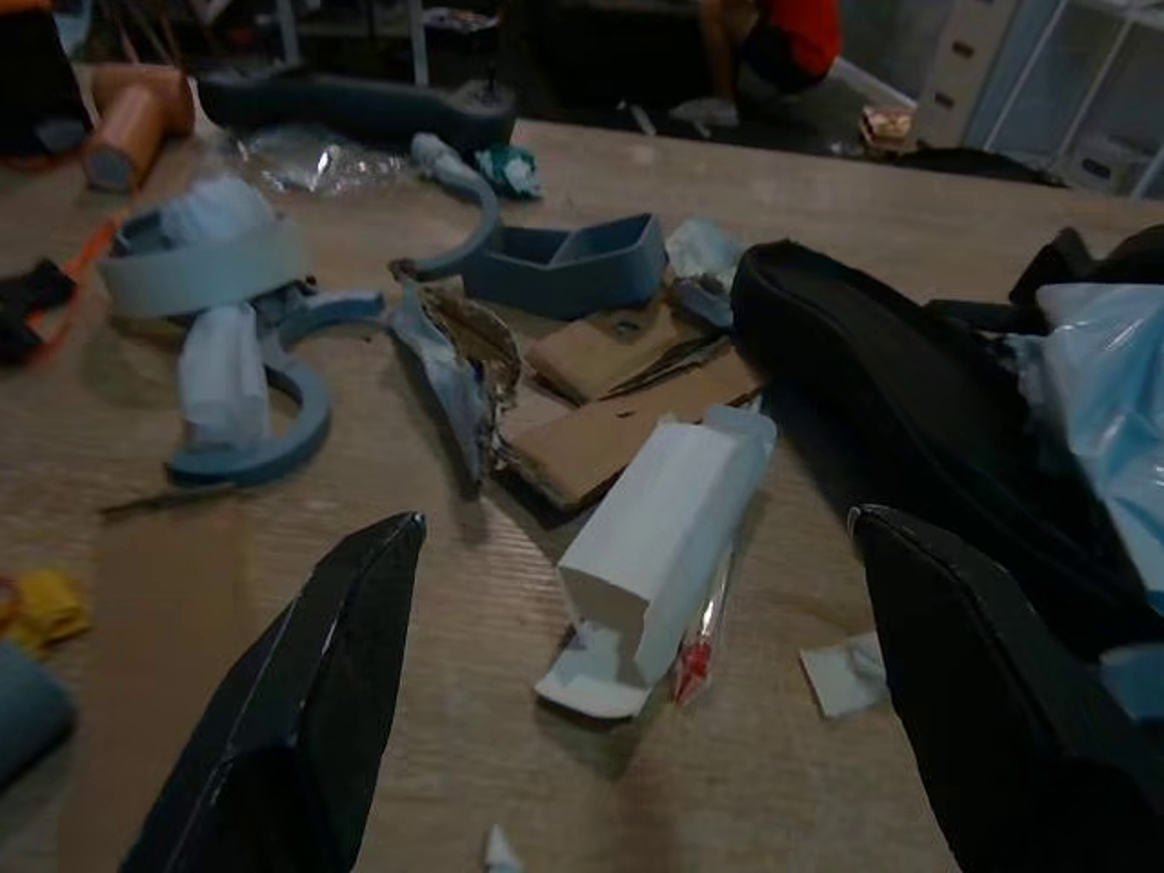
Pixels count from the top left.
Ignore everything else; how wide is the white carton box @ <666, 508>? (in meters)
Approximately 0.039 meters.
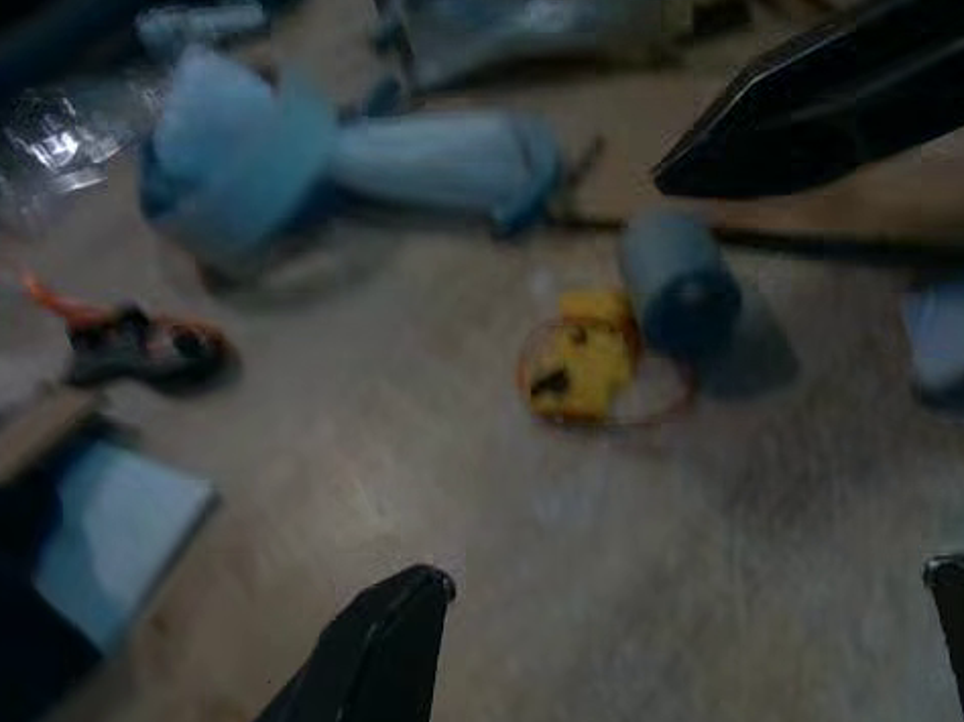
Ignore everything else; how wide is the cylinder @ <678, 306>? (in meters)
Approximately 0.027 meters.
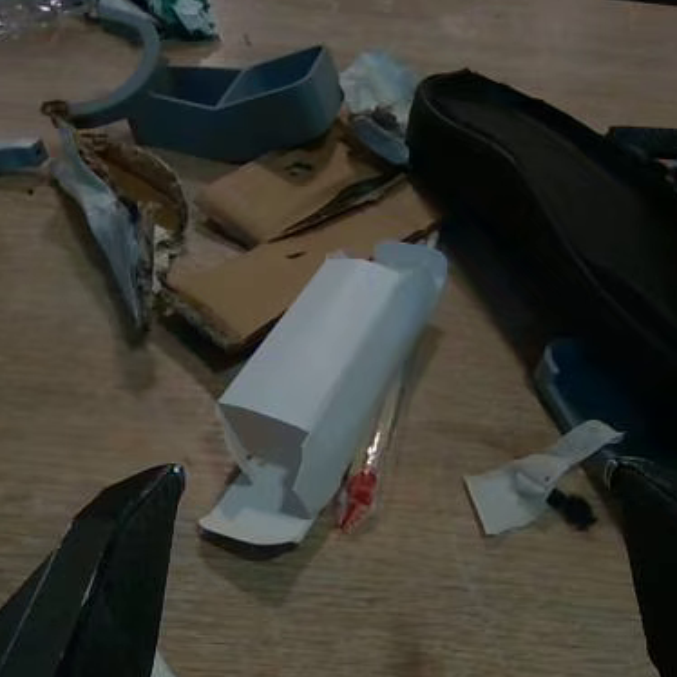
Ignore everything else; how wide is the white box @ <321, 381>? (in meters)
Approximately 0.039 meters.
